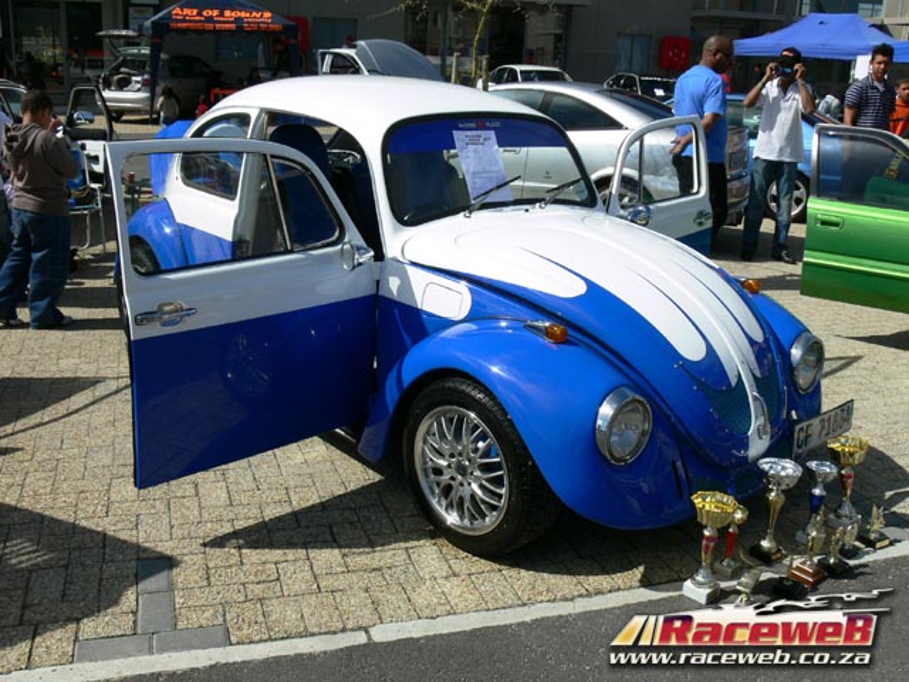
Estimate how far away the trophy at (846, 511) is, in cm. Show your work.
Edge pixels: (847, 434), (847, 555)
Real span: about 42.6 cm
Apparent span = 555 - 434 = 121 px
Focal length: about 920 px
Distance = focal length * real span / apparent span = 920 * 42.6 / 121 = 323.9 cm
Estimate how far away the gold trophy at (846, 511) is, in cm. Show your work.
Edge pixels: (847, 434), (847, 555)
Real span: about 42.6 cm
Apparent span = 555 - 434 = 121 px
Distance = focal length * real span / apparent span = 920 * 42.6 / 121 = 323.9 cm
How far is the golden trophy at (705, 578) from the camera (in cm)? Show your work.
Edge pixels: (716, 491), (705, 605)
Real span: about 35.3 cm
Apparent span = sqrt((716 - 705)^2 + (605 - 491)^2) = 115 px
Distance = focal length * real span / apparent span = 920 * 35.3 / 115 = 282.4 cm
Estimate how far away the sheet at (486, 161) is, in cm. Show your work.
Edge pixels: (472, 130), (493, 202)
Real span: about 29.1 cm
Apparent span = sqrt((493 - 472)^2 + (202 - 130)^2) = 75 px
Distance = focal length * real span / apparent span = 920 * 29.1 / 75 = 357.0 cm
